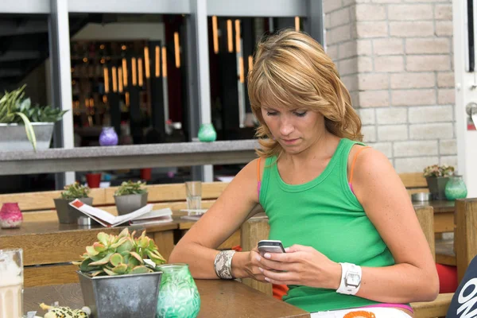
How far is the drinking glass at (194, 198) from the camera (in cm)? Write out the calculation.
Edge pixels: (193, 181), (195, 215)
Actual size ≈ 14.8 cm
Size in pixels = √((195 − 193)² + (215 − 181)²) = 34 px
Focal length ≈ 770 px
Depth = focal length × actual size / size in pixels = 770 × 14.8 / 34 = 335.2 cm
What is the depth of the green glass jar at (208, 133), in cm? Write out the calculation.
Edge pixels: (197, 133), (216, 133)
Actual size ≈ 11.3 cm
Size in pixels = 216 − 197 = 19 px
Depth = focal length × actual size / size in pixels = 770 × 11.3 / 19 = 457.9 cm
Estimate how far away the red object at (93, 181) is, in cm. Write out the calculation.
Edge pixels: (86, 180), (101, 180)
Actual size ≈ 9.3 cm
Size in pixels = 101 − 86 = 15 px
Depth = focal length × actual size / size in pixels = 770 × 9.3 / 15 = 477.4 cm
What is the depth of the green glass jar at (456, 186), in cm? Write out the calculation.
Edge pixels: (455, 175), (455, 200)
Actual size ≈ 11.0 cm
Size in pixels = 200 − 175 = 25 px
Depth = focal length × actual size / size in pixels = 770 × 11.0 / 25 = 338.8 cm
